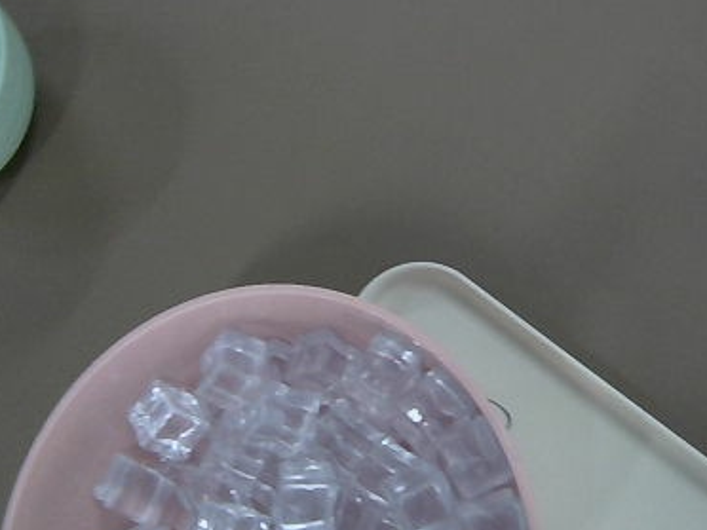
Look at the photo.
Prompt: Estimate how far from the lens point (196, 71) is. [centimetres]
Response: 48.3 centimeters.

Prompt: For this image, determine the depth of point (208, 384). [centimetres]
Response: 35.8 centimeters.

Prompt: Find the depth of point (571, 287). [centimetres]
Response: 38.6 centimeters.

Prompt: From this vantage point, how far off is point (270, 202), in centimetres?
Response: 44.8 centimeters.

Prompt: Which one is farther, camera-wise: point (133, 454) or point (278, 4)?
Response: Point (278, 4).

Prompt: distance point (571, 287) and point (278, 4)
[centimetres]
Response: 22.3 centimeters.

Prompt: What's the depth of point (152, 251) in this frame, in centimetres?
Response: 46.4 centimeters.

